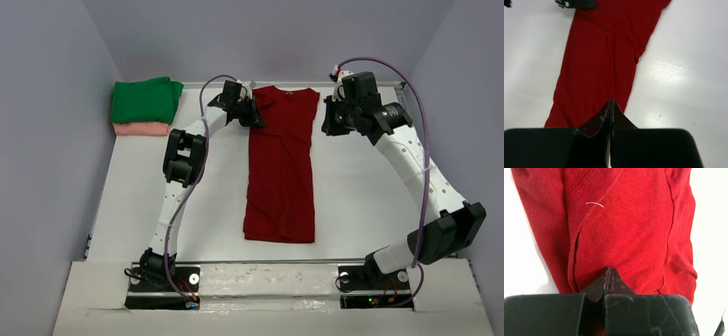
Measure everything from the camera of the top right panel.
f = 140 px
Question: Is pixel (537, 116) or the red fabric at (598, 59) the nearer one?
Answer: Closer: the red fabric at (598, 59)

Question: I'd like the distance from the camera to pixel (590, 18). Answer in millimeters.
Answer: I'd estimate 386 mm.

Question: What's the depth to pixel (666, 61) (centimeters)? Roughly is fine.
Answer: Close to 37 cm.

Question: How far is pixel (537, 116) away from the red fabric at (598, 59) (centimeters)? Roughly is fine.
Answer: Straight line: 28 cm.

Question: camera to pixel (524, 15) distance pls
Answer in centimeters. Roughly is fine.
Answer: It's roughly 43 cm from the lens.

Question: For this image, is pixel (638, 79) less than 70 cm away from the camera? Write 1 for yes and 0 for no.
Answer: 1

